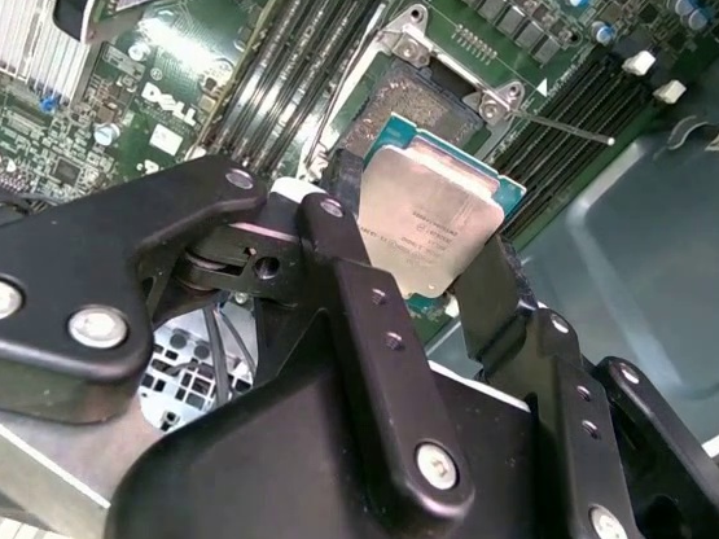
Estimate, in the real 3D scene, the distance from the point at <628, 185> to the cpu at <426, 218>. Use millimetres. A rough figure will do. Answer: 144 millimeters
Where along the depth axis is the cpu at <426, 218>, counting from the camera in millimetres? A rough figure will do. Answer: 144 millimeters
What distance is the point at <614, 420> from the camera at in millimetres? A rough figure will do. Answer: 105 millimeters
What is the distance between the point at <670, 88> and the point at <706, 56>, measured point to point in millimetres? A rough figure will do. Answer: 30 millimeters
Quick one: depth of the point at <245, 206> in millimetres? A rough figure will do. Answer: 99 millimeters
